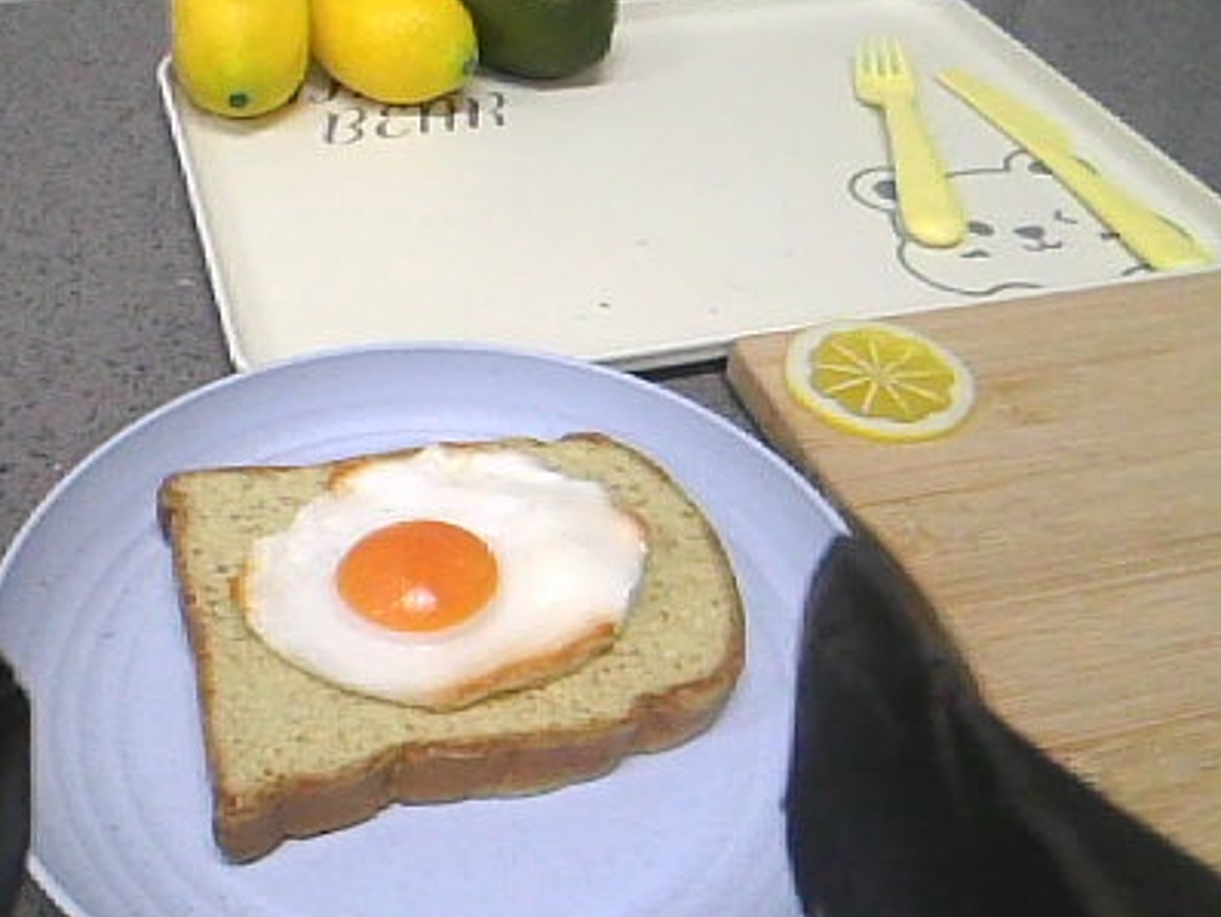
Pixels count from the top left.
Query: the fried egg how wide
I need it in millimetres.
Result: Around 101 millimetres across.
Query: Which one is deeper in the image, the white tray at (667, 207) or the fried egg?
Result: The white tray lies farther out.
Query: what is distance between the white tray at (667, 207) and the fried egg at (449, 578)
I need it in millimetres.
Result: Straight line: 253 millimetres.
